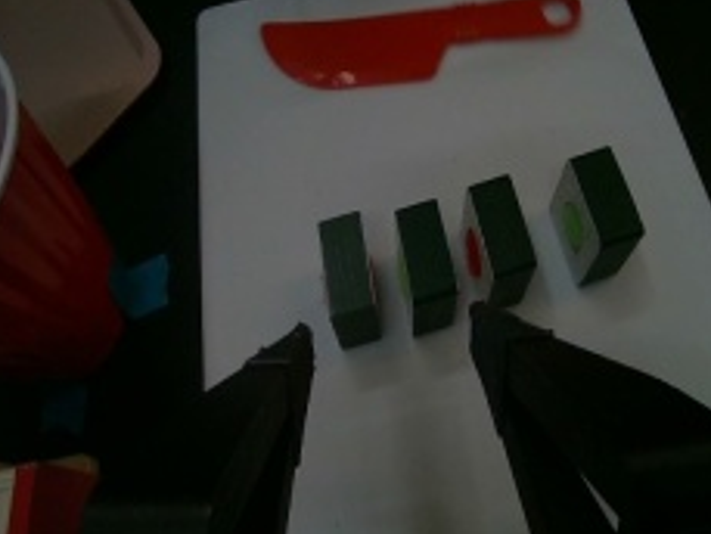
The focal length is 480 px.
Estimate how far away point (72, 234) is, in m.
0.18
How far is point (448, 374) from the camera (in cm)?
20.8
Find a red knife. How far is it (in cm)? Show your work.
Location: (405, 45)
Opposite edges: (274, 59), (576, 24)
Size in the image = sqrt((576 - 274)^2 + (59 - 24)^2) = 304 px
Real size: about 16.6 cm
Distance from the camera = focal length * real size / size in the image = 480 * 16.6 / 304 = 26.2 cm
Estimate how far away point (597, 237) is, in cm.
18.7
